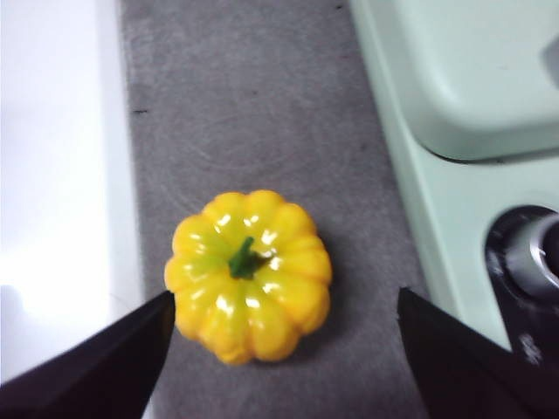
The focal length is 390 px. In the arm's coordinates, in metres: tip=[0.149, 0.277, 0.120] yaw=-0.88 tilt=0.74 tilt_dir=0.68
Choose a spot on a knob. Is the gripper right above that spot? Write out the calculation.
Knob: at (533, 250)
Going straight down, the gripper lands at: (285, 318)
Gap right in the picture ~ 0.097 m
Gap up in the picture ~ 0.025 m
Picture right, in the arm's axes = (cos(yaw), sin(yaw)) = (cos(-0.88), sin(-0.88)) = (0.637, -0.771)
Picture up, in the arm's axes = (-sin(yaw), cos(yaw)) = (0.771, 0.637)
Move = gap right * picture right + gap up * picture up = 0.097 * (0.637, -0.771) + 0.025 * (0.771, 0.637) = (0.081, -0.059) m
Goal = tip + move = (0.149, 0.277) + (0.081, -0.059) = (0.230, 0.218) m
Length of the move = sqrt(0.081**2 + (-0.059)**2) = 0.100 m
Lined up (within 0.02 m)? 0.100 >= 0.02, so no
